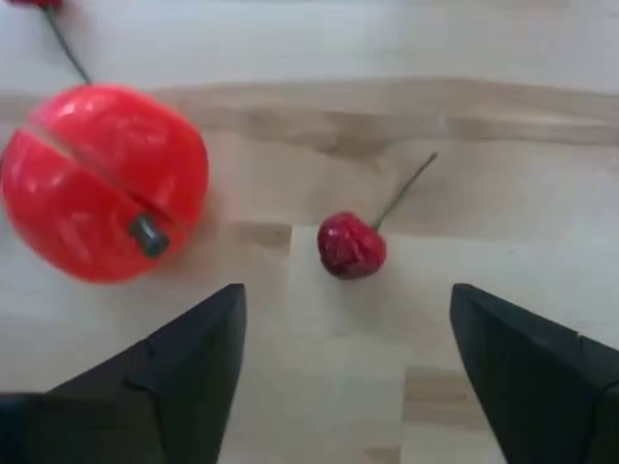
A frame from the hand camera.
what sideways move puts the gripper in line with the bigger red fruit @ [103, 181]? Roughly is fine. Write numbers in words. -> Seven centimetres left.
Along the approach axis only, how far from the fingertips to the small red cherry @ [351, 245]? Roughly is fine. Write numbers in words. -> Three centimetres.
